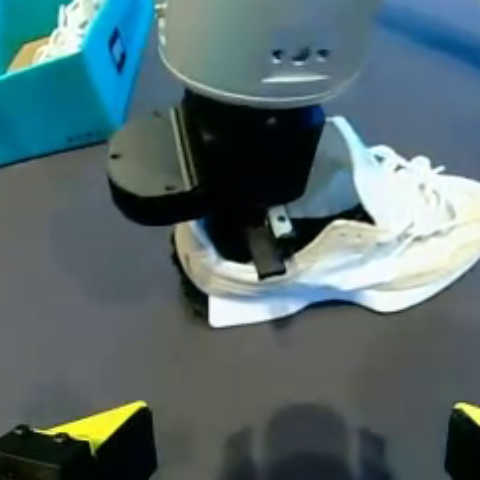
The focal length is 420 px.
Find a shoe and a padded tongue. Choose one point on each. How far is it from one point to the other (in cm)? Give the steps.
Shoe: at (433, 227), depth ≈ 32.2 cm
Padded tongue: at (344, 181), depth ≈ 27.1 cm
Gap in the image plane ≈ 8.1 cm
Depth gap = 32.2 - 27.1 = 5.1 cm
Total distance = √(gap in the image plane² + depth gap²) = √(8.1² + 5.1²) = 9.6 cm
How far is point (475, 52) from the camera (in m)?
0.576
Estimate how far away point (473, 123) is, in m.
0.489
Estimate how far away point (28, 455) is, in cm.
6.3
